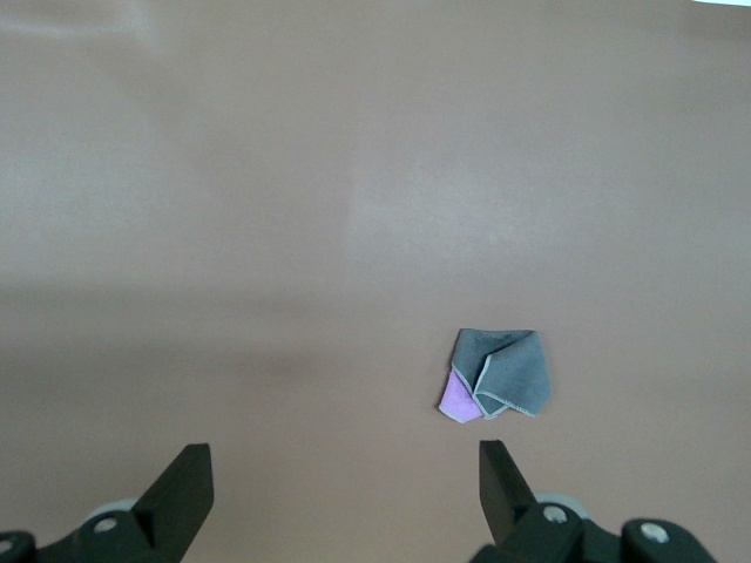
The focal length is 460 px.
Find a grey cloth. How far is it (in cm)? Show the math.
Position in the image: (501, 368)
Endpoints: (457, 372), (547, 372)
Size in the image = 547 - 457 = 90 px
Physical size ~ 12.9 cm
Depth = focal length * physical size / size in the image = 460 * 12.9 / 90 = 65.9 cm
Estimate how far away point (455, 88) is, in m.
0.612
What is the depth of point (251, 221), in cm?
62.3
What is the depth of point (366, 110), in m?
0.613
